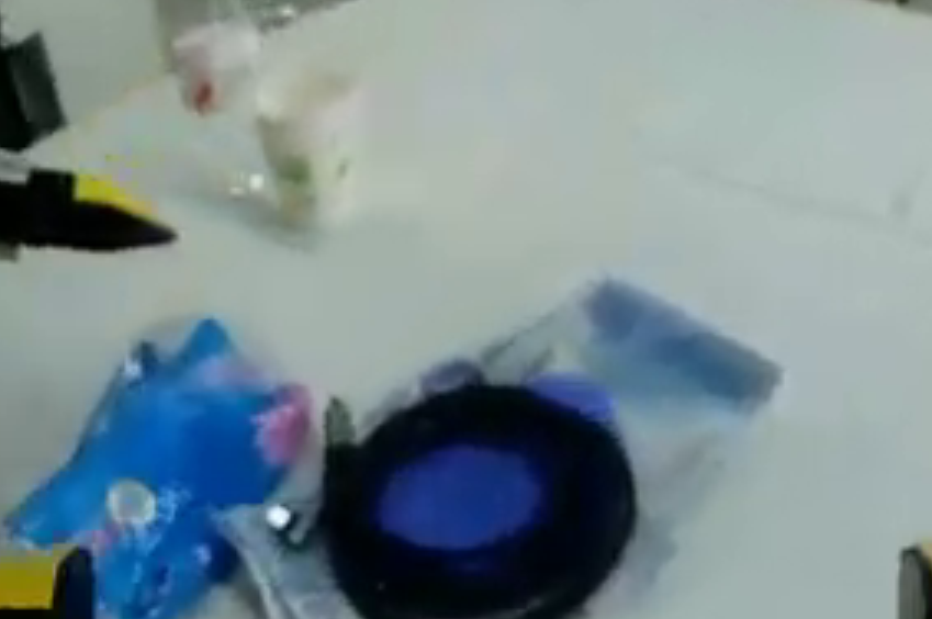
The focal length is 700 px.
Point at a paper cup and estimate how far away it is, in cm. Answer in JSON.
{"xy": [311, 116], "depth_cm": 37.7}
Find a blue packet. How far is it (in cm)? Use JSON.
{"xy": [192, 432], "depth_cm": 26.4}
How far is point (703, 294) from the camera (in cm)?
34.6
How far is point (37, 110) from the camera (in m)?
1.669
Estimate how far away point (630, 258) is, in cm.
37.7
